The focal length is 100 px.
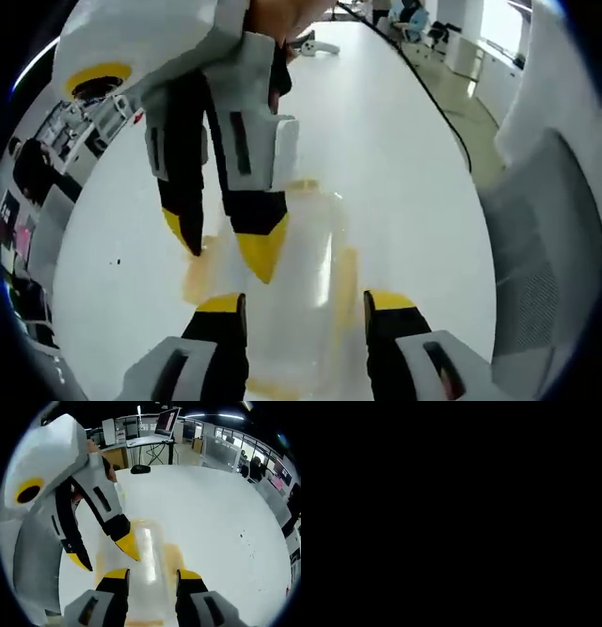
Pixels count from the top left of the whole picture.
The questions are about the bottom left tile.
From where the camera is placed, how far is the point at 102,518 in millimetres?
86

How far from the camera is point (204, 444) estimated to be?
721 mm

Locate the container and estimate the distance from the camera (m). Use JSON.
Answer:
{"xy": [149, 547], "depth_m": 0.224}

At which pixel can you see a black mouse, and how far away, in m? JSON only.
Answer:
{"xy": [140, 469], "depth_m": 0.431}

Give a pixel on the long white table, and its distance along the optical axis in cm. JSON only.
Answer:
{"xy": [212, 509], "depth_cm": 28.1}

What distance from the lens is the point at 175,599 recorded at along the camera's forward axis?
14.8 centimetres

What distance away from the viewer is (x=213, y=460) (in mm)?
792

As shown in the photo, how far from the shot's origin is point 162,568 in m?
0.192

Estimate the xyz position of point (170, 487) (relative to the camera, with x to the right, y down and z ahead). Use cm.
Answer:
(7.3, -12.9, 35.8)

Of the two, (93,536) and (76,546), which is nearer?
(76,546)

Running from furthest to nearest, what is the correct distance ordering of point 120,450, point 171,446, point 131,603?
point 120,450
point 171,446
point 131,603

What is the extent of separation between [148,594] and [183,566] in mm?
95

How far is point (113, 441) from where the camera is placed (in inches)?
53.18

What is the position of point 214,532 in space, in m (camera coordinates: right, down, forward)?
(0.173, 0.030, 0.231)

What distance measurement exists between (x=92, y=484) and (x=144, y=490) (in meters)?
0.294

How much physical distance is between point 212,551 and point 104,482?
9.92 inches

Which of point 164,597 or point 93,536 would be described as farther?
point 93,536

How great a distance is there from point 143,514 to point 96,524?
151 mm

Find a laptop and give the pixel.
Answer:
[166,422]

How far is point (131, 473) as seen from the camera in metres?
0.450

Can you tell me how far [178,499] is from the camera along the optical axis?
0.314m
